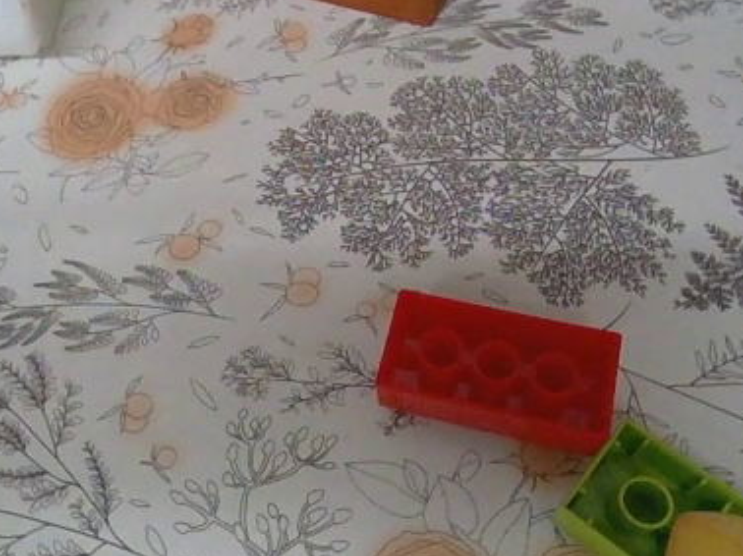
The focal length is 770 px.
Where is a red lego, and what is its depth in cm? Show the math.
Pixel: (500, 366)
Edge pixels: (384, 348), (614, 397)
Size in the image = √((614 - 384)² + (397 - 348)²) = 235 px
True size ≈ 6.4 cm
Depth = focal length · true size / size in the image = 770 · 6.4 / 235 = 21.0 cm
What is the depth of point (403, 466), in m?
0.230
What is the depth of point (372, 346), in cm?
25.0
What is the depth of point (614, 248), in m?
0.253
